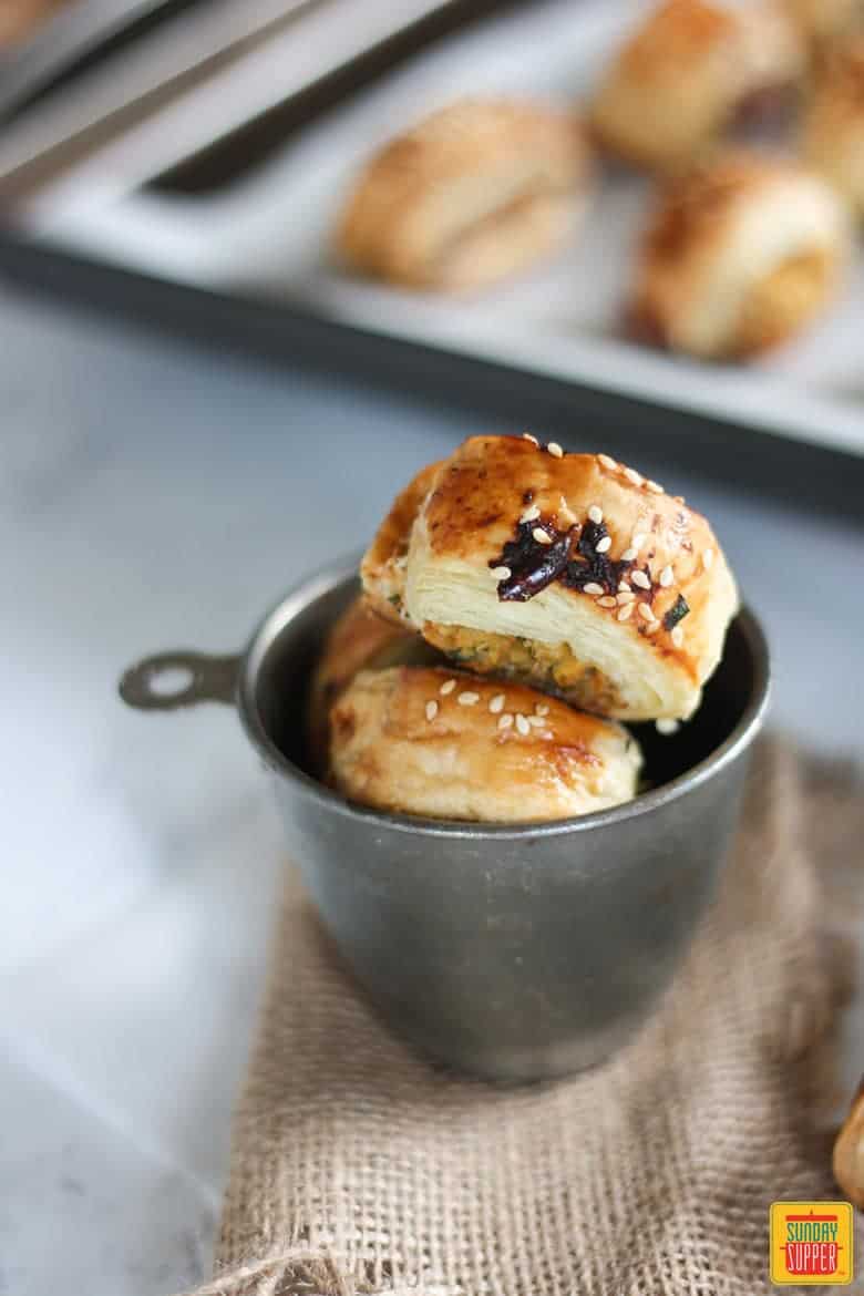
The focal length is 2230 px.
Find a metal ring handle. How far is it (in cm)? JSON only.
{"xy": [191, 686], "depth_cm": 38.1}
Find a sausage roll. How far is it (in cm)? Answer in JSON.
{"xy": [564, 578], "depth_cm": 32.9}
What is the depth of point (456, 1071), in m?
0.38
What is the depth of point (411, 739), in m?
0.35
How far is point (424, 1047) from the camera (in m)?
0.38
